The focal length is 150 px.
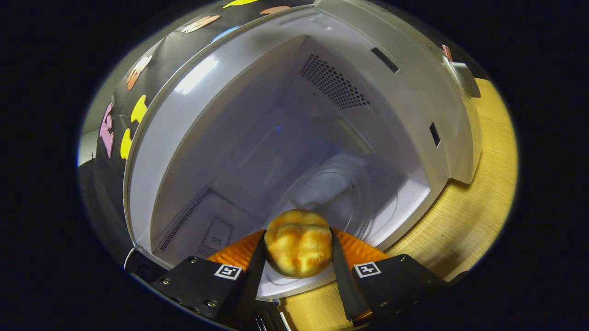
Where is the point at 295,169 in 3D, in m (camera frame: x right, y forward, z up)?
(-0.006, 0.311, 0.004)

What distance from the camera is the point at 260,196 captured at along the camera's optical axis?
1.035 ft

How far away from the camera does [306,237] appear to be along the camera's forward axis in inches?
4.22

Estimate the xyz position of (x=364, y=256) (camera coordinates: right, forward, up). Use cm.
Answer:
(4.6, 8.1, -6.8)

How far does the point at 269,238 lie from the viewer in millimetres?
112

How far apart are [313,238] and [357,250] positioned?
3.6 cm

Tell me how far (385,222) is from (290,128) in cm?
23.9

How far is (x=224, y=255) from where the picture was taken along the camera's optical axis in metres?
0.082

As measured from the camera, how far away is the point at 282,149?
0.961 feet

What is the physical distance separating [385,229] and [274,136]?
0.252 m

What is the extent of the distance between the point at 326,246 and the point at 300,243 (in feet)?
0.072

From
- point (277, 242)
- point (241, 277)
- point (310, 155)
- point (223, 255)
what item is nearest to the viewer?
point (241, 277)

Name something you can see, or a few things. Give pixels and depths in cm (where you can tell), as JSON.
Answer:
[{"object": "microwave", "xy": [414, 91]}, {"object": "glass turntable", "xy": [336, 188]}, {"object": "golden bread roll", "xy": [298, 243], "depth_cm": 10.4}, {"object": "wooden table", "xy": [483, 193]}]

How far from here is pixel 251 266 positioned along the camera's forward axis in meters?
0.074

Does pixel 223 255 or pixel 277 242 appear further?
pixel 277 242

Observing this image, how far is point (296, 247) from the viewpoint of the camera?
0.102 meters

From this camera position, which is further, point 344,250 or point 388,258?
point 344,250

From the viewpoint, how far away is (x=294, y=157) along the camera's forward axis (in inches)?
11.90
